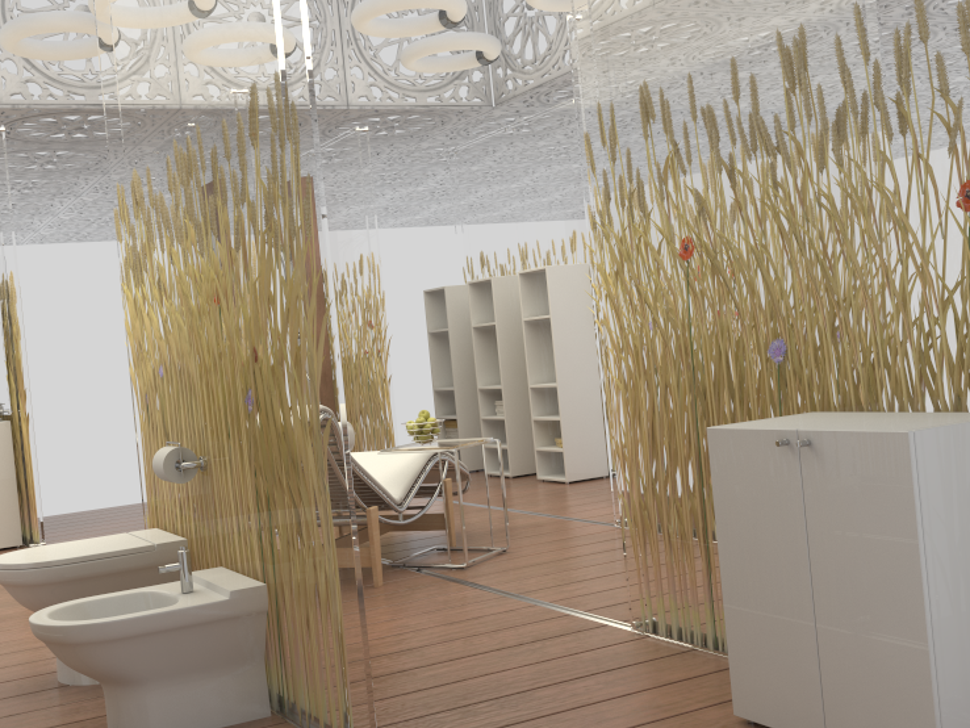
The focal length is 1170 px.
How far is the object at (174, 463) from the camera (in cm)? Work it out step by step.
Edges: (157, 450), (193, 478)
Physical size ≈ 14.6 cm
Apparent size = √((193 − 157)² + (478 − 450)²) = 46 px
Depth = focal length × physical size / apparent size = 1170 × 14.6 / 46 = 371.3 cm
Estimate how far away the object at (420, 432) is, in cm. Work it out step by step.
Edges: (405, 426), (440, 426)
Physical size ≈ 16.3 cm
Apparent size = 440 − 405 = 35 px
Depth = focal length × physical size / apparent size = 1170 × 16.3 / 35 = 544.9 cm
